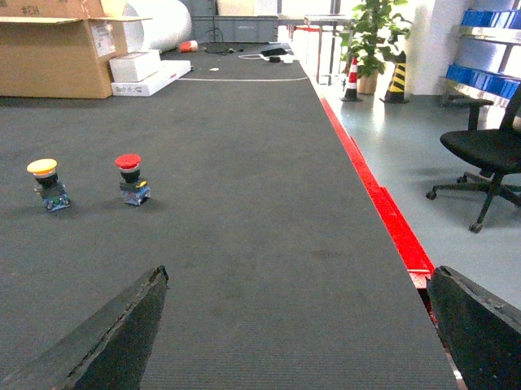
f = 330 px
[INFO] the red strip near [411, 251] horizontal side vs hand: Right
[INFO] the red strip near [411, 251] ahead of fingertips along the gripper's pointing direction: 11.2in
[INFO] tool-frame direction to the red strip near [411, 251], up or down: Down
